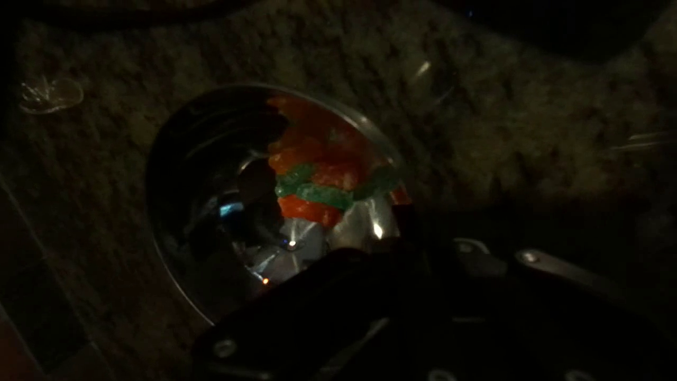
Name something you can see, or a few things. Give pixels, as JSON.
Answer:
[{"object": "silver bowl", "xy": [185, 159]}]

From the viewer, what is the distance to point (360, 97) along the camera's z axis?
19.7cm

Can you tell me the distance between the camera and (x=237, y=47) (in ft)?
0.695

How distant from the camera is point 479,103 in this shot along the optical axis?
0.583 ft

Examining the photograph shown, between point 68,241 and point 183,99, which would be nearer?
point 183,99

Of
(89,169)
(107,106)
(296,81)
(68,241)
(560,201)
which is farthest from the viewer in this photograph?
(68,241)

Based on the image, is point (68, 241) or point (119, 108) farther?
point (68, 241)

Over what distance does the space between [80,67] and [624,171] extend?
318mm

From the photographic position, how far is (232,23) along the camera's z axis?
20.8 cm

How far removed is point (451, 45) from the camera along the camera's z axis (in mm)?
173

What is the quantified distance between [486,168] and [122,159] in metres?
0.244

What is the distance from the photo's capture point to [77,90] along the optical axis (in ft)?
0.882

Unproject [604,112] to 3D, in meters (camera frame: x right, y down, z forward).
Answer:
(0.109, -0.033, 0.161)

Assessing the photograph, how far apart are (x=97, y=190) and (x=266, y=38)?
195 mm

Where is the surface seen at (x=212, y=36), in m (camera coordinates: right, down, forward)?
(-0.071, -0.086, 0.215)

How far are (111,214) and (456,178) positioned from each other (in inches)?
10.42

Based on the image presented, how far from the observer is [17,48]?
275 mm

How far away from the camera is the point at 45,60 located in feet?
0.883
